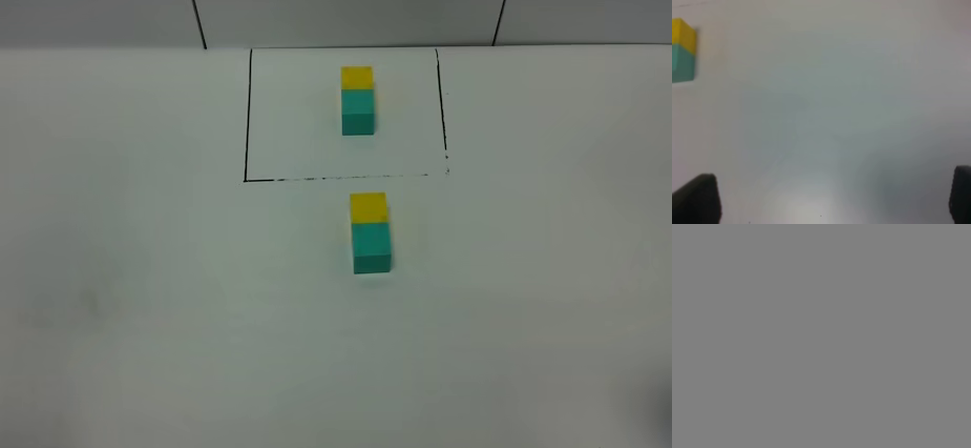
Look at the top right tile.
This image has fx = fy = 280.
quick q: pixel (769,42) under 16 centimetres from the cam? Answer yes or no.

No

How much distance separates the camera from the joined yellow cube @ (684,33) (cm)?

39.8

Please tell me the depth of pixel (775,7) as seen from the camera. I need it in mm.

421

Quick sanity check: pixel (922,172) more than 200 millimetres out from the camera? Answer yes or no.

Yes

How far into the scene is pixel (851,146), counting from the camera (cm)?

35.2

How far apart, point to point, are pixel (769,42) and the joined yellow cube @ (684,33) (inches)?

4.6

